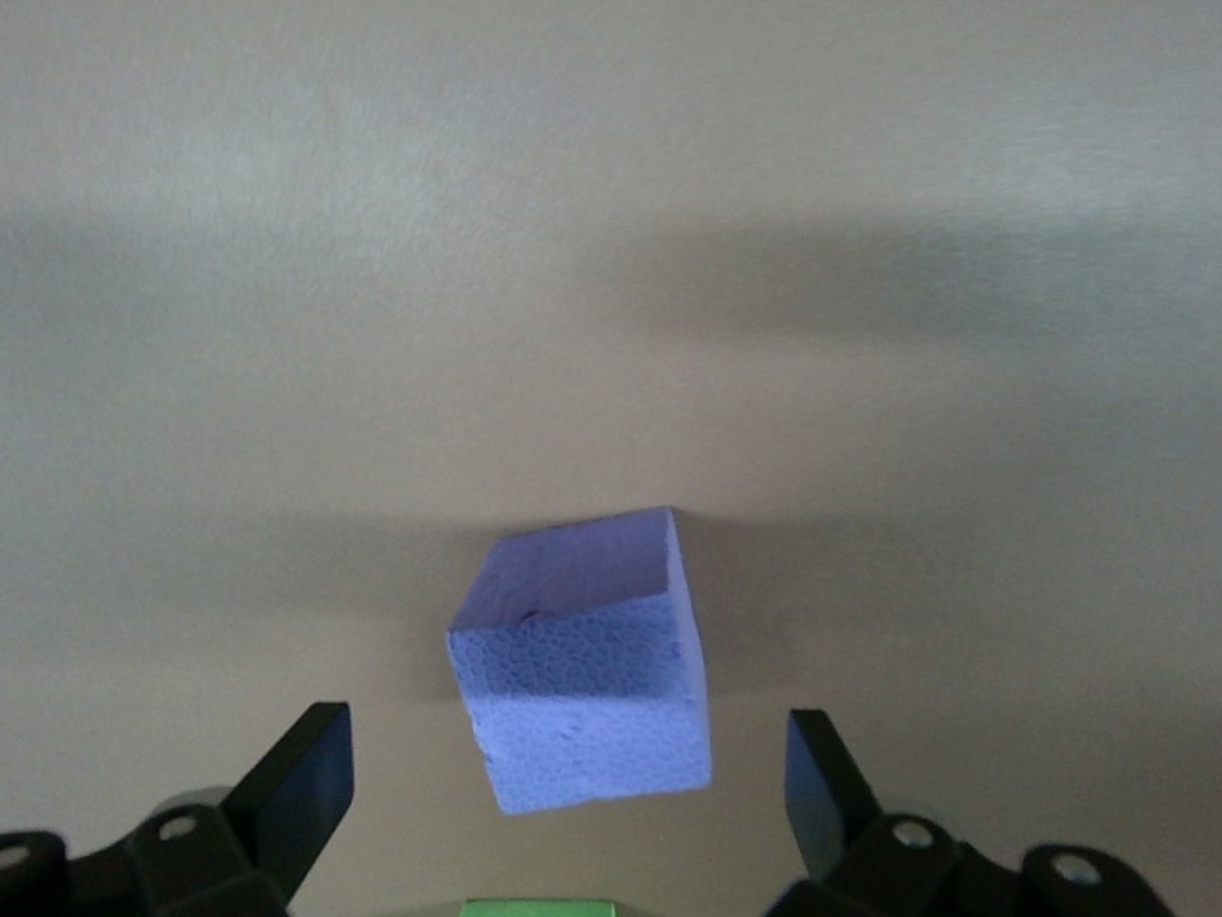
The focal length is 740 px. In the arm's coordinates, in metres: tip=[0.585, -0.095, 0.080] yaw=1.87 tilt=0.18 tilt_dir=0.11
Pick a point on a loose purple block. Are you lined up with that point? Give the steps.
Loose purple block: pixel (583, 669)
Where the gripper would land: (580, 683)
Gap right in the picture ≈ 0.001 m
Gap up in the picture ≈ 0.004 m
Picture right, in the arm's axes = (cos(yaw), sin(yaw)) = (cos(1.87), sin(1.87)) = (-0.295, 0.956)
Picture up, in the arm's axes = (-sin(yaw), cos(yaw)) = (-0.956, -0.295)
Move = gap right × picture right + gap up × picture up = 0.001 × (-0.295, 0.956) + 0.004 × (-0.956, -0.295) = (-0.004, 0.000) m
New position = tip + move = (0.585, -0.095) + (-0.004, 0.000) = (0.581, -0.095) m
Length of the move = √((-0.004)² + 0.000²) = 0.004 m
Lined up (within 0.02 m)? 0.004 < 0.02, so yes
